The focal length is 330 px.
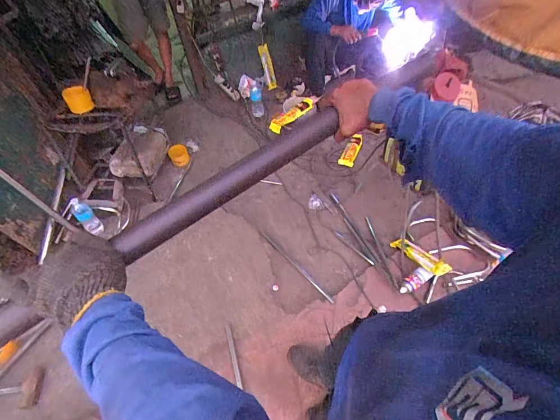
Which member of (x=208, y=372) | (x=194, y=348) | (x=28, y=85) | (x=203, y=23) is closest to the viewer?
(x=208, y=372)

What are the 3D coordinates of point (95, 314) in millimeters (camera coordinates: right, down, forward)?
(-189, 107, 335)

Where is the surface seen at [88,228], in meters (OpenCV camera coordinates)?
(-0.983, 0.095, 1.675)

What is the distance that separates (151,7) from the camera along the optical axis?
1.981 m

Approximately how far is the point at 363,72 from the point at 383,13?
0.414 m

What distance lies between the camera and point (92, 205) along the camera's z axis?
165.4cm

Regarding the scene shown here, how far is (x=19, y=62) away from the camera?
5.194ft

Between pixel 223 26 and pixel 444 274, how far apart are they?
6.554 ft

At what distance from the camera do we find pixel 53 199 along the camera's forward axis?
65.81 inches

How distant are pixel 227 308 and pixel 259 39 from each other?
72.31 inches

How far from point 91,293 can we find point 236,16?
88.06 inches

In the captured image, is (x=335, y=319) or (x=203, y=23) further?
(x=203, y=23)

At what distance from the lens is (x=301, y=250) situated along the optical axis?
62.97 inches

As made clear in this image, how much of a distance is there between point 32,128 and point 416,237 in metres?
1.906

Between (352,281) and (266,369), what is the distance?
526 mm

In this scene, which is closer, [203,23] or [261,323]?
[261,323]

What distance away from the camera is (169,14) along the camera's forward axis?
6.705ft

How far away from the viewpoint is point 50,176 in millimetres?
1638

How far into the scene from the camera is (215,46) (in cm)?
222.4

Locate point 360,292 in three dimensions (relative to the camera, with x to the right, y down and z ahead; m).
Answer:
(0.354, 0.363, 1.435)

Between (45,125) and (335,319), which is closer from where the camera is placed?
(335,319)

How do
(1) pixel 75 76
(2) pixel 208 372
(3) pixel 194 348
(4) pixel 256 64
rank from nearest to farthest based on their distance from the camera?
(2) pixel 208 372
(3) pixel 194 348
(1) pixel 75 76
(4) pixel 256 64

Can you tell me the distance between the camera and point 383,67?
2.321 metres
